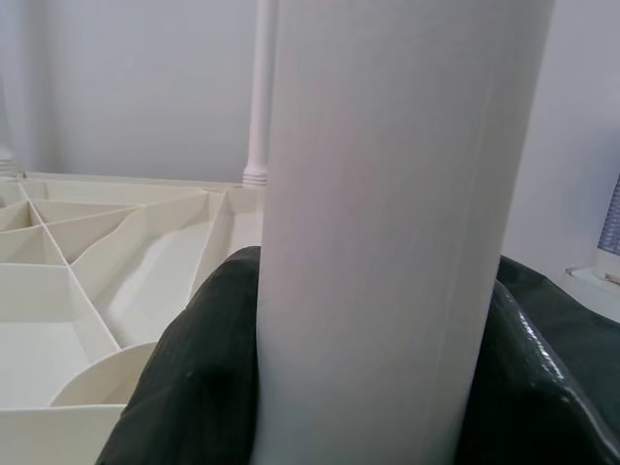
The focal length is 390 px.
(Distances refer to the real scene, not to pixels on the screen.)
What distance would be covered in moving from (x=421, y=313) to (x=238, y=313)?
2.8cm

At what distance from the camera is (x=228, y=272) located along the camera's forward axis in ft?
0.225

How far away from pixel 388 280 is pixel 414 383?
0.016 m

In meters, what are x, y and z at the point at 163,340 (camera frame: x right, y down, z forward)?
(-0.023, 0.017, 0.060)

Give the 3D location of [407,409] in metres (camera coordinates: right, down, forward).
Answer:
(0.014, 0.026, 0.057)

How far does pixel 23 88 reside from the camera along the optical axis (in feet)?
1.676

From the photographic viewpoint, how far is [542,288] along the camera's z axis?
0.223 feet

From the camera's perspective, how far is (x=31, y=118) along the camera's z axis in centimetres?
51.8

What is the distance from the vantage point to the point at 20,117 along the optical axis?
51.5 centimetres

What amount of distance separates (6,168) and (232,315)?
58.9 cm

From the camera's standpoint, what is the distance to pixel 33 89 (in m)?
0.514

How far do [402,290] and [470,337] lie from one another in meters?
0.014

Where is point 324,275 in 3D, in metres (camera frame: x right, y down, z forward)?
(0.002, 0.007, 0.054)

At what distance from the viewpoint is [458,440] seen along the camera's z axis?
6.1 cm

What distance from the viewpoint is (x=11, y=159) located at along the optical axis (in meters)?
0.508

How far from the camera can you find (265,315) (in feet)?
0.197
